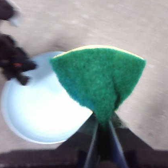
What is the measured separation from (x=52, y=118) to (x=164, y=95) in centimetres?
24.7

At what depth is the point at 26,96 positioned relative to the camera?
1.321 ft

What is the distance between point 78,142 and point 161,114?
0.33 metres

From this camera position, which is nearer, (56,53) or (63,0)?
(56,53)

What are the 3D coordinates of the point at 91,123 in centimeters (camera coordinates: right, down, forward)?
(0.4, 2.3, 10.6)

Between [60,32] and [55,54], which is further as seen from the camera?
[60,32]

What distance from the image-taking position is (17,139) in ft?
1.22

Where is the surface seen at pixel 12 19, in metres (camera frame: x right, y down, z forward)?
(-0.116, -0.106, 0.310)

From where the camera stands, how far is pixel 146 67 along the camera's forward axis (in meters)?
0.43

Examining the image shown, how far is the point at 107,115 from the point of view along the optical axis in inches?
4.34

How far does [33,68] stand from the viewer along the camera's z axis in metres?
0.39

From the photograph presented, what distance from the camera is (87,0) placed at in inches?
22.37

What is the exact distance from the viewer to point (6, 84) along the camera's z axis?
0.43 metres

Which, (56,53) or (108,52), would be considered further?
(56,53)

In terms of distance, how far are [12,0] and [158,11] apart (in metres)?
0.45

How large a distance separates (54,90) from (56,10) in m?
0.28

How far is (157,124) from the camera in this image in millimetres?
357
